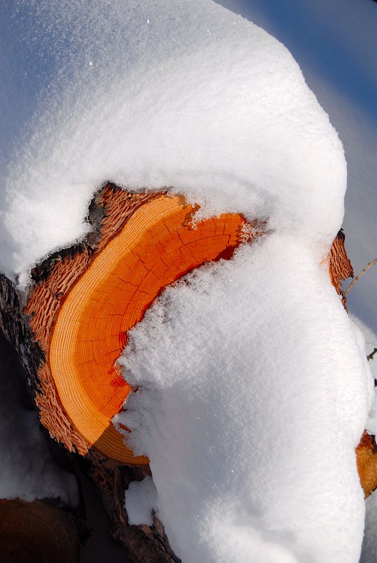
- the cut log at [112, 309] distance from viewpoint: 528 millimetres
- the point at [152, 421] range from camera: 567 millimetres
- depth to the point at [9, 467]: 681 millimetres
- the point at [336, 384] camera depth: 531 millimetres
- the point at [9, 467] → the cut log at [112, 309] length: 301 millimetres
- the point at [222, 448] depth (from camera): 513 millimetres
